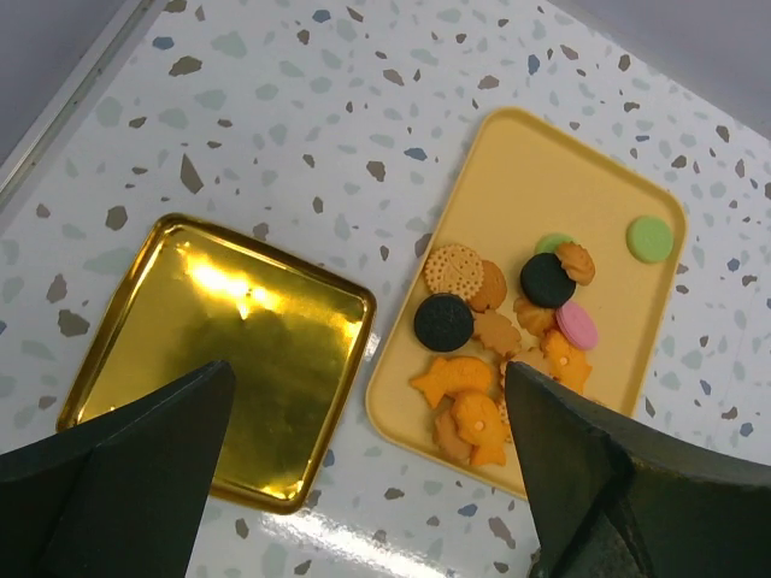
If the photo is cropped starting at the lower edge, would the orange fish-shaped cookie @ (459, 373) be removed before the round lattice biscuit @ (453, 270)? -> yes
In the camera image, if the gripper moves a little to the left, is it moving toward or away from the round lattice biscuit? -> away from
